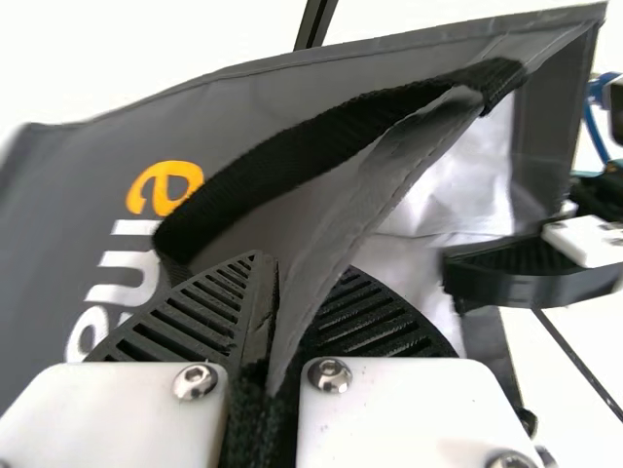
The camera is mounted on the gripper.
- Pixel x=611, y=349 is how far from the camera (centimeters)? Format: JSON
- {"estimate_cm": 52.1}
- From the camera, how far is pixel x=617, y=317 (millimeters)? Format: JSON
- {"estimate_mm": 550}
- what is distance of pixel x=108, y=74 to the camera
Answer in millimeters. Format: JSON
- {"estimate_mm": 333}
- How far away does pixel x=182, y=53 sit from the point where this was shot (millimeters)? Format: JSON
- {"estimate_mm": 354}
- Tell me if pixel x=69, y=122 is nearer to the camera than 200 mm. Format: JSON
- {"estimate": false}
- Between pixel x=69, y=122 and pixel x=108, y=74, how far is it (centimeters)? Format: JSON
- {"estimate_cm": 5.8}
